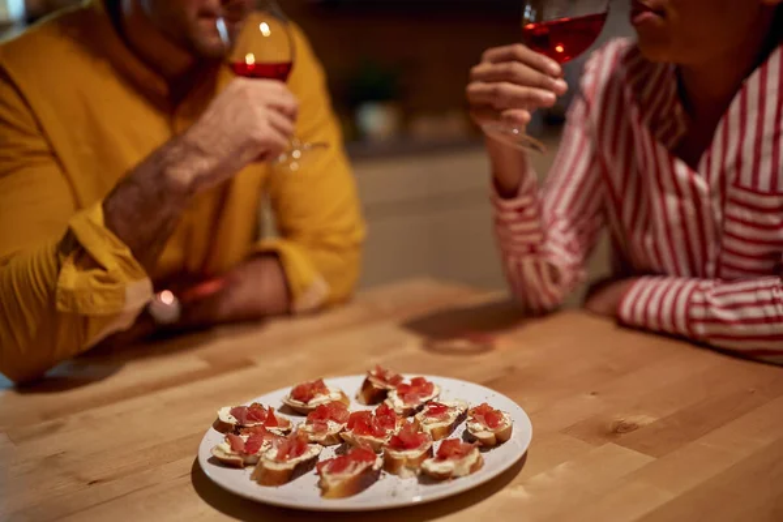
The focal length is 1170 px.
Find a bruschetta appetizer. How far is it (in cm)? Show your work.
Pixel: (251, 419)
Opposite edges: (217, 418), (290, 420)
Size in pixels = sqrt((290 - 217)^2 + (420 - 418)^2) = 73 px
Actual size ≈ 6.5 cm
Distance from the camera = focal length * actual size / size in pixels = 1170 * 6.5 / 73 = 104.2 cm
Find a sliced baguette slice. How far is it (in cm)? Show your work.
Pixel: (236, 426)
Opposite edges: (215, 420), (291, 427)
Size in pixels = sqrt((291 - 215)^2 + (427 - 420)^2) = 76 px
Actual size ≈ 6.7 cm
Distance from the camera = focal length * actual size / size in pixels = 1170 * 6.7 / 76 = 103.1 cm
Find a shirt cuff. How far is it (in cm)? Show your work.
Pixel: (99, 272)
Opposite edges: (75, 215), (124, 324)
Size in pixels = sqrt((124 - 75)^2 + (324 - 215)^2) = 120 px
Actual size ≈ 12.3 cm
Distance from the camera = focal length * actual size / size in pixels = 1170 * 12.3 / 120 = 119.9 cm
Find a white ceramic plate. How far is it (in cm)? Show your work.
Pixel: (386, 482)
Opposite edges: (214, 482), (530, 435)
Size in pixels = sqrt((530 - 214)^2 + (482 - 435)^2) = 319 px
Actual size ≈ 25.4 cm
Distance from the camera = focal length * actual size / size in pixels = 1170 * 25.4 / 319 = 93.2 cm
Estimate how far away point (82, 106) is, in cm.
141.6
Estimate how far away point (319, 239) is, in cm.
154.5
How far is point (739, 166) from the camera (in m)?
1.288
